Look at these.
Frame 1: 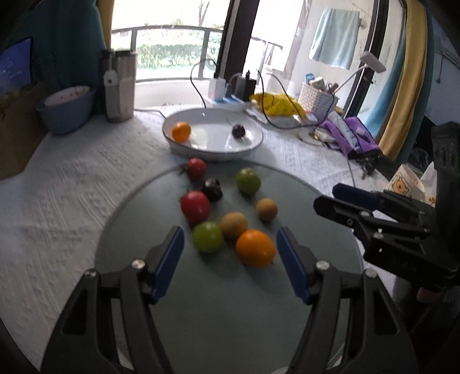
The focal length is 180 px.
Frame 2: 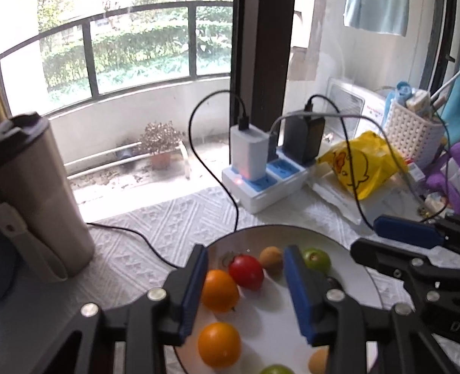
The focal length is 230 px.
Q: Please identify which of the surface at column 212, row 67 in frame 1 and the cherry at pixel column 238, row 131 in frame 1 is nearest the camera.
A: The cherry at pixel column 238, row 131 in frame 1.
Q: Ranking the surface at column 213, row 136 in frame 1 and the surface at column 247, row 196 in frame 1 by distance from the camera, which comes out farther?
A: The surface at column 213, row 136 in frame 1.
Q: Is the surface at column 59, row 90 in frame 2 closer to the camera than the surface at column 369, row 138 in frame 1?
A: No.
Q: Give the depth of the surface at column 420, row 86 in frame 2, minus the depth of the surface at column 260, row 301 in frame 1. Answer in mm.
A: 503 mm.
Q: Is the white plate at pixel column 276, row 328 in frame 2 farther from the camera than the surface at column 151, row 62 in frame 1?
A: No.
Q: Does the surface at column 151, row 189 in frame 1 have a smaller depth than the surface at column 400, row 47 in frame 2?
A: Yes.
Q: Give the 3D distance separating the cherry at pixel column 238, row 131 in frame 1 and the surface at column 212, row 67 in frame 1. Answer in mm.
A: Approximately 1823 mm.
